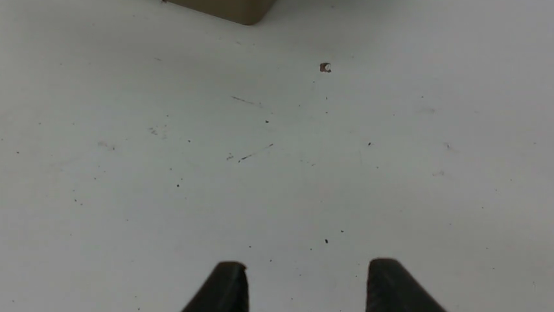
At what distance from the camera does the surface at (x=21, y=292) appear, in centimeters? 31.1 cm
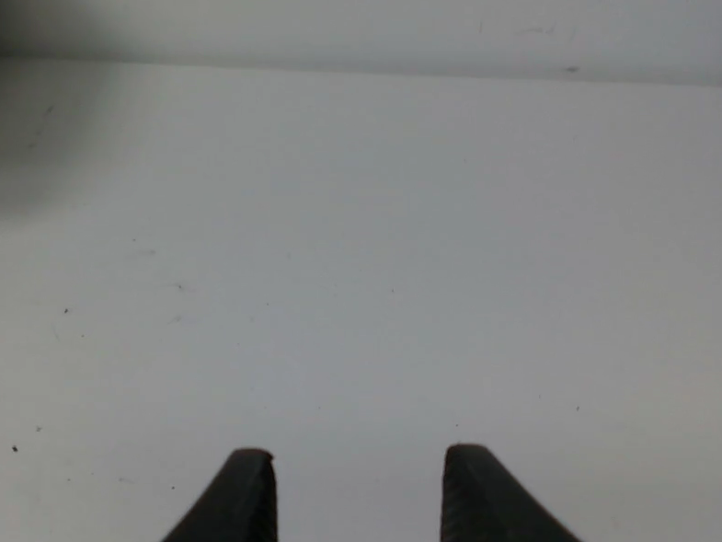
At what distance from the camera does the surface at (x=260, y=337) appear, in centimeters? 35.5 cm
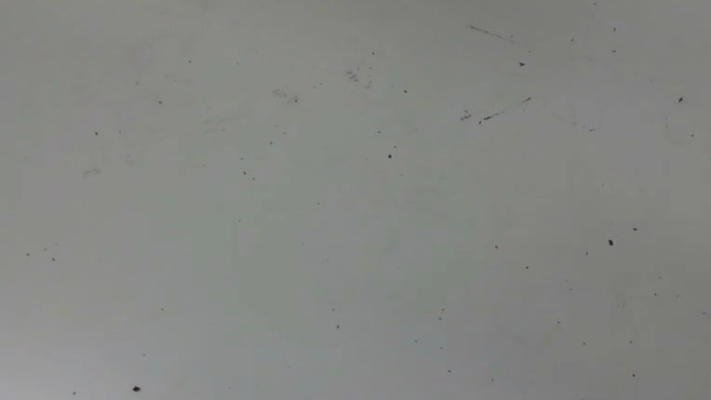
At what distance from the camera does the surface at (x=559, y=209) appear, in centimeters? 31.7 cm
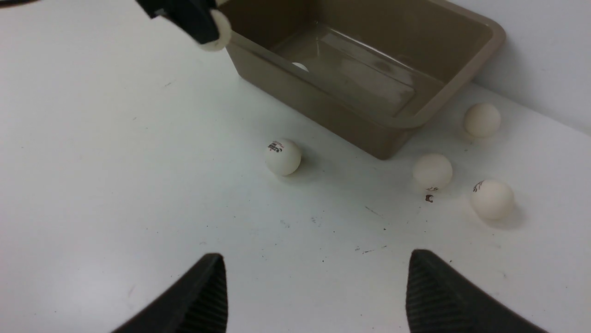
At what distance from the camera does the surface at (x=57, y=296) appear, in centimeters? 37.7 cm
